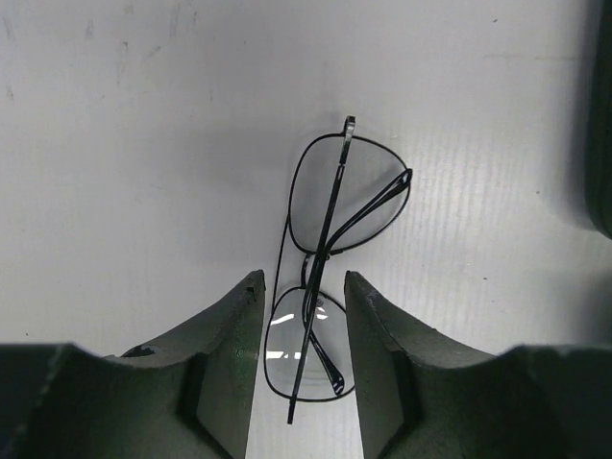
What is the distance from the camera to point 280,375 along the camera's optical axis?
20.1 cm

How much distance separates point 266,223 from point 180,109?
6.5cm

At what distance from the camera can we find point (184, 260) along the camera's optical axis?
0.618 ft

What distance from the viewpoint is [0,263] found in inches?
7.68

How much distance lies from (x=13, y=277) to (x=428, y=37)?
234mm

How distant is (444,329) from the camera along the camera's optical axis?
0.19m

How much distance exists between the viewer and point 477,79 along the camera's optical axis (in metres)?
0.16

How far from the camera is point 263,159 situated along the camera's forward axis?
175 millimetres

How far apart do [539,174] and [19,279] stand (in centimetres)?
26.3

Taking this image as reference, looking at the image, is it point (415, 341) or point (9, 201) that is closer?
point (415, 341)

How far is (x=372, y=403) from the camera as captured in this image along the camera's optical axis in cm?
9.0

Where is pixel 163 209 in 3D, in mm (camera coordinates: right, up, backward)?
(-69, 10, -183)

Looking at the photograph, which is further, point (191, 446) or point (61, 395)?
point (191, 446)

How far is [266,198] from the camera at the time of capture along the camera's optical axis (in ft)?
0.59

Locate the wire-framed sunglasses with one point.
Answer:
[326, 239]

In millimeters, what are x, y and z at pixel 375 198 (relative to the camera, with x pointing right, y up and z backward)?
(32, 14, -175)

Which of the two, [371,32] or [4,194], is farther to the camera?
[4,194]
